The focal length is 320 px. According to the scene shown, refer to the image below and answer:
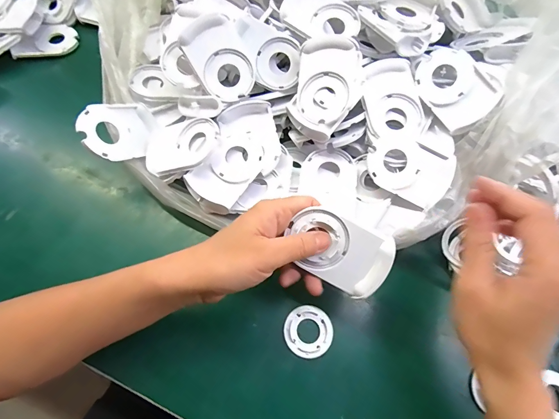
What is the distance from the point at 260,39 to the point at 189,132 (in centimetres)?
12.5

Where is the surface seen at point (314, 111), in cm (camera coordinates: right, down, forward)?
(3.6, -10.1, 32.9)

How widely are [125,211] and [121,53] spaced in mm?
185

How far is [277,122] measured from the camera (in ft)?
1.16

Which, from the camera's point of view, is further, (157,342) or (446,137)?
(446,137)

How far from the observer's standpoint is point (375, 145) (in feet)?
1.04

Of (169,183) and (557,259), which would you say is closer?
(557,259)

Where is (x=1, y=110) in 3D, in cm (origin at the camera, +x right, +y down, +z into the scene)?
(-35.2, -12.5, 40.1)

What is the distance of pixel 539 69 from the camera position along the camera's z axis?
28.9cm

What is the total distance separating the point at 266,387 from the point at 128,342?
123mm

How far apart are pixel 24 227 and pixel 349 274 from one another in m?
0.33

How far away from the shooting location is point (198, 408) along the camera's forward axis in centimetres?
27.0

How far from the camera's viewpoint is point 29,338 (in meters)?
0.22

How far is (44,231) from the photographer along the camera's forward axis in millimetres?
326

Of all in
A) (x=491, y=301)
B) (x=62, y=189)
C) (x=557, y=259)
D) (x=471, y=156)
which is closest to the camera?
(x=557, y=259)

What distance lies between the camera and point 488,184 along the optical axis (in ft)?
0.74

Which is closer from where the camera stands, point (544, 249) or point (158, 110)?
point (544, 249)

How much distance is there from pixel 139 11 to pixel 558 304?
0.47 metres

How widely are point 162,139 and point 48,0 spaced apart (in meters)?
0.30

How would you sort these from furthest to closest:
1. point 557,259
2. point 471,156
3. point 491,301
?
point 471,156
point 491,301
point 557,259

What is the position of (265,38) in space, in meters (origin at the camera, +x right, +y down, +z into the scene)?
(-0.015, -0.182, 0.340)

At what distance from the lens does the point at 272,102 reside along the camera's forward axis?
0.35m

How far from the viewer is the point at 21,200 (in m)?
0.34
